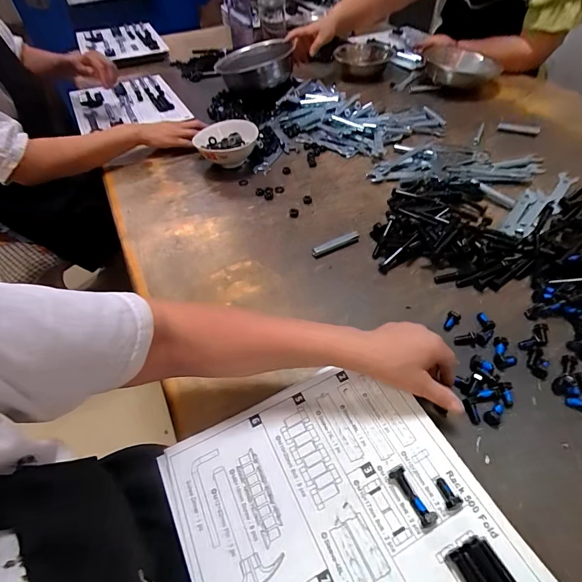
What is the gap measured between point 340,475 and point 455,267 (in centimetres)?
37.8

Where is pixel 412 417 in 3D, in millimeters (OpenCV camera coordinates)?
(137, 143, 395)

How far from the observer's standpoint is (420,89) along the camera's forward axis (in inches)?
40.75

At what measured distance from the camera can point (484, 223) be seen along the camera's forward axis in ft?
2.025

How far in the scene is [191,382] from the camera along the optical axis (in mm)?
448

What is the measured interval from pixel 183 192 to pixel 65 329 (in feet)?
1.803

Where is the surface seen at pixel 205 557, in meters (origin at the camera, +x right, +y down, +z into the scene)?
(-0.078, 0.244, 0.321)

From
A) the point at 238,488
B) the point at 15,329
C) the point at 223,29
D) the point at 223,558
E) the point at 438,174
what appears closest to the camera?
the point at 15,329

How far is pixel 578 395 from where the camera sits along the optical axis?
1.367 feet

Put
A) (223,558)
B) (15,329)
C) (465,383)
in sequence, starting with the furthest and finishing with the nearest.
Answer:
(465,383) → (223,558) → (15,329)

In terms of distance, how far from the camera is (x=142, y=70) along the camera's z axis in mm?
1252

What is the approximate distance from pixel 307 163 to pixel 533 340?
56.1cm

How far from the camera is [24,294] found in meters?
0.244

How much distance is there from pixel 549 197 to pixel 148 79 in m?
1.158

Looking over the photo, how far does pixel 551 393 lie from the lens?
42.6cm

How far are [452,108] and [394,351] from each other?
0.934 meters

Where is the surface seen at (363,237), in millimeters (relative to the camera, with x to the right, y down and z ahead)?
(130, -95, 623)

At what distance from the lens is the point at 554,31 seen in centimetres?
103.0

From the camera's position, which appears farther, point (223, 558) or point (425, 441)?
point (425, 441)

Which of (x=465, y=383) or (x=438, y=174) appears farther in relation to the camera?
(x=438, y=174)

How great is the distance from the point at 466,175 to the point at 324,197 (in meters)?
0.308

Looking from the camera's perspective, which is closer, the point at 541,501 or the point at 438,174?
the point at 541,501

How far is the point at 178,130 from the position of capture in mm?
811
